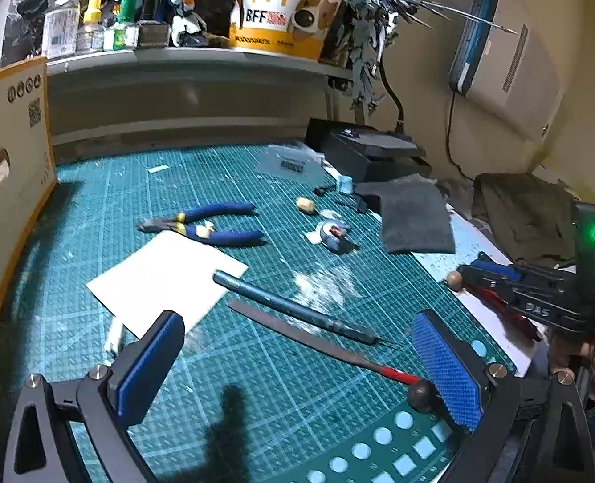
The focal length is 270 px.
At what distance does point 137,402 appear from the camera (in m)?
0.063

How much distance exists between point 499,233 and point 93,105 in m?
0.947

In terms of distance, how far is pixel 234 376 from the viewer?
0.467 ft

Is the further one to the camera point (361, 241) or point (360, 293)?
point (361, 241)

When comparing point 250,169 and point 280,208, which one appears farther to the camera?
point 250,169

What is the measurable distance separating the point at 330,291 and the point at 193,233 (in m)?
0.121

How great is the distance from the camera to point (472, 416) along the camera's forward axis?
5.6 centimetres

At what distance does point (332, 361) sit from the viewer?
0.163 metres

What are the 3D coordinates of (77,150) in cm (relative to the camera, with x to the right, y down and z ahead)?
(-31.3, -12.6, 28.2)

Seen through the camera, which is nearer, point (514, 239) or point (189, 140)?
point (189, 140)

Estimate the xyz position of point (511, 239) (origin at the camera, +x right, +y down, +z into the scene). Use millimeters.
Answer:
(596, -1, 599)

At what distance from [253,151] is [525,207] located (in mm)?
794

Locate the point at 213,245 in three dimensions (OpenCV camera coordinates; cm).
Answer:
(-6.9, 0.3, 22.0)

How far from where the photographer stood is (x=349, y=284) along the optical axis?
22.1 cm

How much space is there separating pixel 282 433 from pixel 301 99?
0.506m

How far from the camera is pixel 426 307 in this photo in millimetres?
217

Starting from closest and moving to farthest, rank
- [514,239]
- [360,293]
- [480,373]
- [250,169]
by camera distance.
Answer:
[480,373]
[360,293]
[250,169]
[514,239]

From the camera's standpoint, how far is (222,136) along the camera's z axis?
16.04 inches

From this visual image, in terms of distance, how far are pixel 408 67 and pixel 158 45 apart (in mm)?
649

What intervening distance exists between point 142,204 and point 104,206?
0.140 ft

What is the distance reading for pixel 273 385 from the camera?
144 mm

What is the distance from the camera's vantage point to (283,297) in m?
0.188

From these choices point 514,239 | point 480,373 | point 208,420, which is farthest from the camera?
point 514,239
